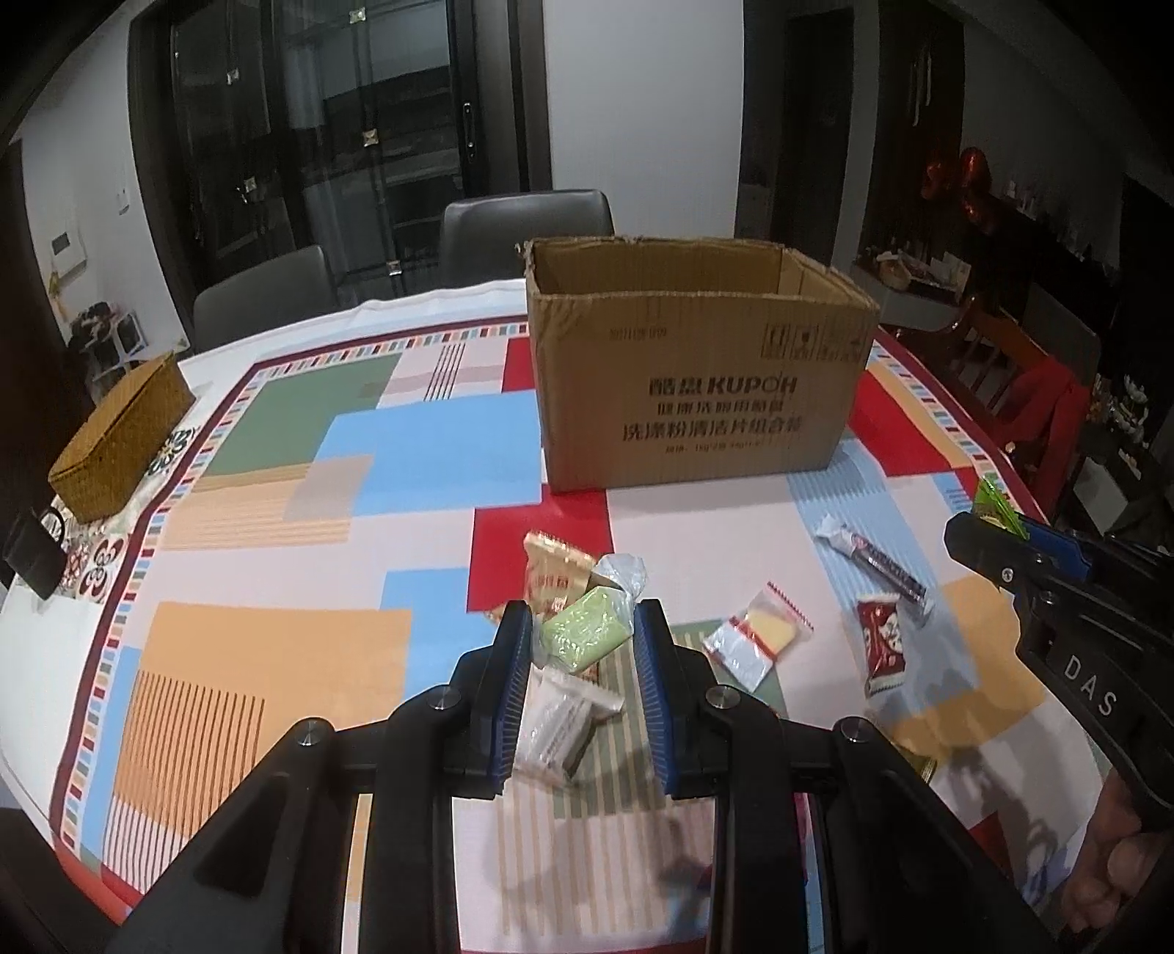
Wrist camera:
Q: A robot must reject the incorrect claim about distance to the camera. Which does it reject: the pale green candy at (588, 627) is nearer or the white packet at (564, 707) is nearer? Answer in JSON.
A: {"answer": "the white packet is nearer"}
Q: Sorting items by how far they are from the camera, farthest first, does the white packet at (564, 707) come after the pale green candy at (588, 627)? Answer in JSON.
A: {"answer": "no"}
